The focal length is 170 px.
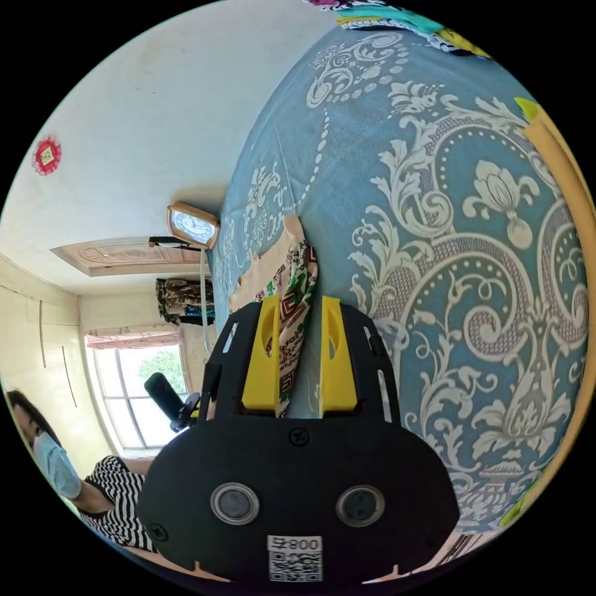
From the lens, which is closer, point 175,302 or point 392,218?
point 392,218

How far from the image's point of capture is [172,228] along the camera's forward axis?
41.71 inches

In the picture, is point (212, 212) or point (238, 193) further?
point (212, 212)

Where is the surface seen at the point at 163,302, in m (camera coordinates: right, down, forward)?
(-2.181, 0.008, 2.263)

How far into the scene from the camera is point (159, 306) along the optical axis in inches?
89.83

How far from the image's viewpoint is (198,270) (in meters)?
2.37

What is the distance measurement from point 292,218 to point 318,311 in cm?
16.0

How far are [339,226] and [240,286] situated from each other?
1.552 ft

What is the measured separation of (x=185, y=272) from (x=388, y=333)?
2838 mm

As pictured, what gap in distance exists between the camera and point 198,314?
2747mm

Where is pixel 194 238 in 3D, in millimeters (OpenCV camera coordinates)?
(-867, -523, 1206)

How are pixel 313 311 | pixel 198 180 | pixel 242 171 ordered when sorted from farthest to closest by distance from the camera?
pixel 198 180, pixel 242 171, pixel 313 311

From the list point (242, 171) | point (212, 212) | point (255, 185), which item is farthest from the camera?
point (212, 212)

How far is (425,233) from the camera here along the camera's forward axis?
0.11 metres

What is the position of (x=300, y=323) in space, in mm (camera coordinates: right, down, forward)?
(0, 30, 237)

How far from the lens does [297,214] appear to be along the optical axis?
276mm

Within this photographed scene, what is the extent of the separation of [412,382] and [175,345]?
397.9cm

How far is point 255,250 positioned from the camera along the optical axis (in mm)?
467

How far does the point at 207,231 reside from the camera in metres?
1.12

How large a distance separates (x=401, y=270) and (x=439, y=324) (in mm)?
56

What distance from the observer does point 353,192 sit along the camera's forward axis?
170mm

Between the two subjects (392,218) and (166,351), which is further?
(166,351)

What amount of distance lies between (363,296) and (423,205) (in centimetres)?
10.6
